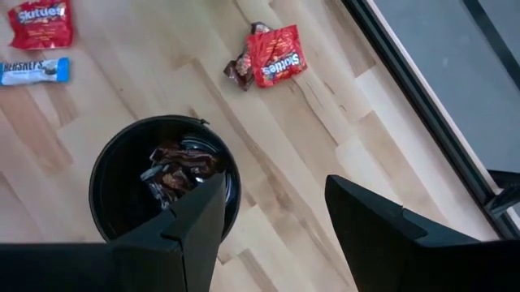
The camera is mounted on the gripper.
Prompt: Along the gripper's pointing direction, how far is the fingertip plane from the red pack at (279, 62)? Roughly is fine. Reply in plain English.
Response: Along where the gripper points, the separation between its tips and the red pack at (279, 62) is 291 millimetres.

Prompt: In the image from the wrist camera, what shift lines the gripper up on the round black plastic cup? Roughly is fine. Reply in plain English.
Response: Before approaching the round black plastic cup, the arm must first move 167 millimetres to the left and 115 millimetres down.

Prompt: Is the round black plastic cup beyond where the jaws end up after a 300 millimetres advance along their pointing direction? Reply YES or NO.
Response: NO.

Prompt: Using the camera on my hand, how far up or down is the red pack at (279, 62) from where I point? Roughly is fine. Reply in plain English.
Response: Viewed through the wrist-mounted camera, the red pack at (279, 62) is displaced vertically from the gripper's boresight by 34 millimetres up.

